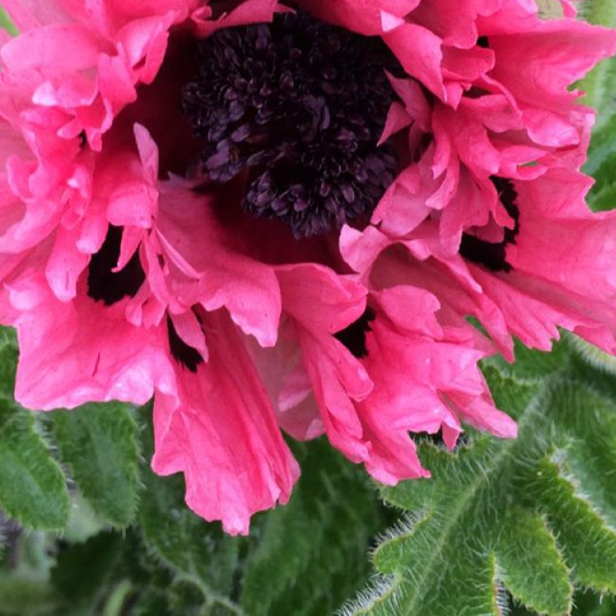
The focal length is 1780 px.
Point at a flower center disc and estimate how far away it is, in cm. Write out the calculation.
Pixel: (295, 119)
Endpoints: (228, 28), (364, 214)
Size in the image = √((364 − 228)² + (214 − 28)²) = 230 px
Physical size ≈ 3.7 cm
Depth = focal length × physical size / size in the image = 1780 × 3.7 / 230 = 28.6 cm
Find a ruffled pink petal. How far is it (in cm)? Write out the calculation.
Pixel: (223, 433)
Endpoints: (210, 314), (242, 533)
Size in the image = √((242 − 210)² + (533 − 314)²) = 221 px
Physical size ≈ 3.4 cm
Depth = focal length × physical size / size in the image = 1780 × 3.4 / 221 = 27.4 cm
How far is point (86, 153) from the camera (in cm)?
25.4
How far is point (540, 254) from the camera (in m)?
0.277
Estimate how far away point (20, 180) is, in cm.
24.7
